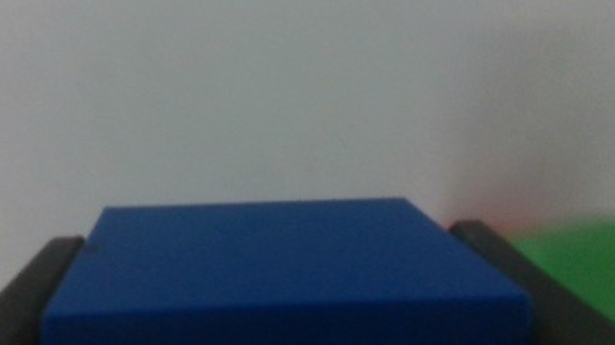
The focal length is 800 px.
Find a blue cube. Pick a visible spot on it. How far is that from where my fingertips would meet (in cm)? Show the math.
Where the fingertips would meet: pixel (286, 285), depth ≈ 11.9 cm
Blue cube: pixel (265, 303), depth ≈ 9.5 cm
Forward = object depth - fingertip depth = 9.5 - 11.9 = -2.4 cm
Right of the fingertips ≈ -0.3 cm
Down from the fingertips ≈ -0.4 cm
Straight-line distance = √(forward² + right² + down²) = √((-2.4)² + (-0.3)² + (-0.4)²) = 2.5 cm
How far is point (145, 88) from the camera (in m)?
0.340
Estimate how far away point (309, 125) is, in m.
0.347
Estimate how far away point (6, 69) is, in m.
0.334
